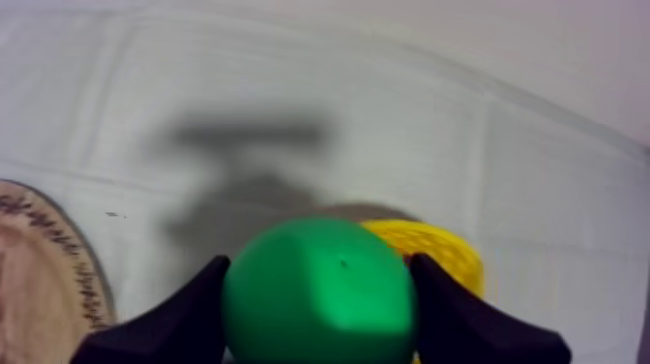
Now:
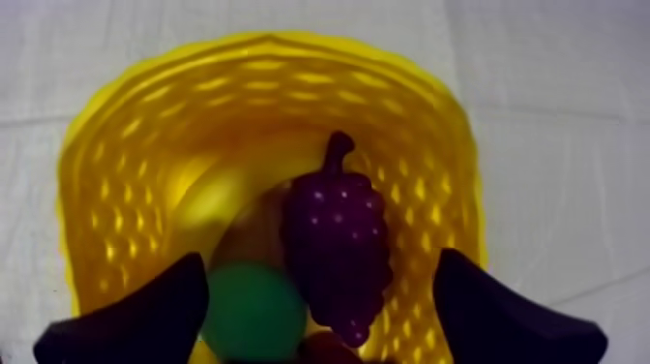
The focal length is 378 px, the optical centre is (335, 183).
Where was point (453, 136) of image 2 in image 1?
[473, 281]
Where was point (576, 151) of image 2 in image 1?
[544, 273]
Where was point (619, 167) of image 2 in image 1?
[574, 285]
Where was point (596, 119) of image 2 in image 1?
[565, 251]
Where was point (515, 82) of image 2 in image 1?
[514, 225]
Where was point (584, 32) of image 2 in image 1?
[574, 185]
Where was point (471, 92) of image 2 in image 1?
[485, 231]
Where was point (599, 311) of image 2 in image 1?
out of view
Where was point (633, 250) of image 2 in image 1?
[572, 343]
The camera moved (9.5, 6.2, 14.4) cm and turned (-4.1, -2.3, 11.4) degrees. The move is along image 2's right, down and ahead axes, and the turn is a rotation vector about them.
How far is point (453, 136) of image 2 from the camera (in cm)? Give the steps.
Match in image 1: (473, 281)
Lens distortion: too large to triangulate
Depth: about 17.4 cm
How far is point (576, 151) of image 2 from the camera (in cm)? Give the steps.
Match in image 1: (544, 273)
Lens distortion: too large to triangulate
Depth: about 30.5 cm
